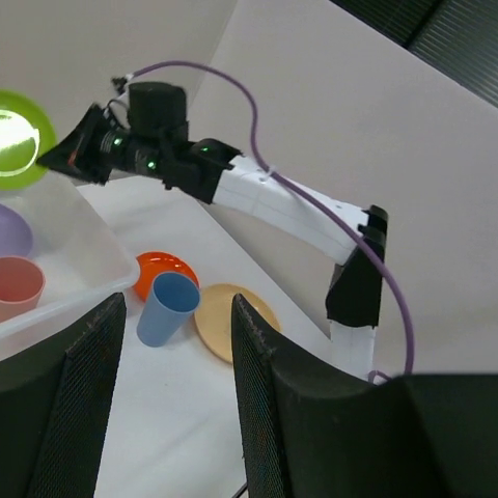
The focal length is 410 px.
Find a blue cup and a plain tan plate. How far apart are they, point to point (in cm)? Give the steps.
Blue cup: pixel (174, 296), depth ≈ 71.8 cm
Plain tan plate: pixel (214, 311), depth ≈ 84.5 cm
Difference in the image plane ≈ 8.9 cm
Depth difference = 84.5 − 71.8 = 12.7 cm
Straight-line distance = √(difference in the image plane² + depth difference²) = √(8.9² + 12.7²) = 15.5 cm
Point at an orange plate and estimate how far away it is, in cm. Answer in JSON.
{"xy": [154, 264], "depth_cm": 86.7}
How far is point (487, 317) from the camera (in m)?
0.730
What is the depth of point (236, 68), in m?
0.946
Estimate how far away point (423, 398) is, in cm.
3.3
